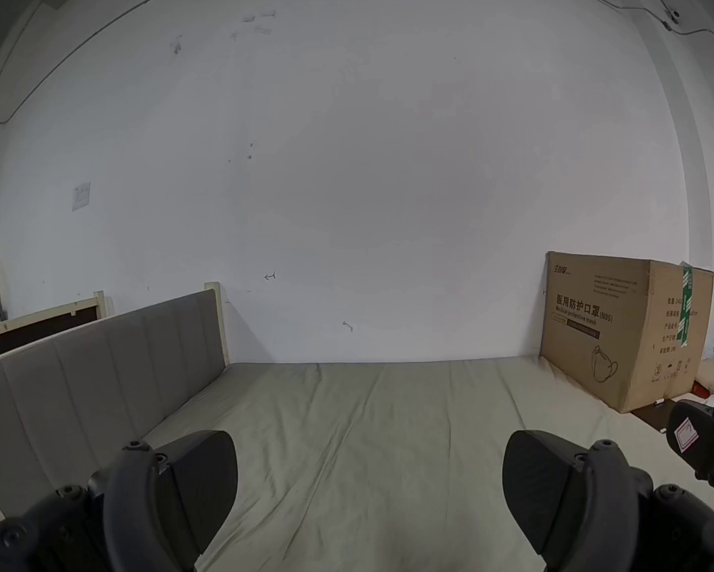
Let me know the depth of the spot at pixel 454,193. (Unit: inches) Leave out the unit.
43.5
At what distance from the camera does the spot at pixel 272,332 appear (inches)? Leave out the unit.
47.9
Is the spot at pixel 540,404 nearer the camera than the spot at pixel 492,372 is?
yes
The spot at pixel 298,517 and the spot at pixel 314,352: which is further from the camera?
spot at pixel 314,352
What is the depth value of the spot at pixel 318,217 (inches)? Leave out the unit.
45.3
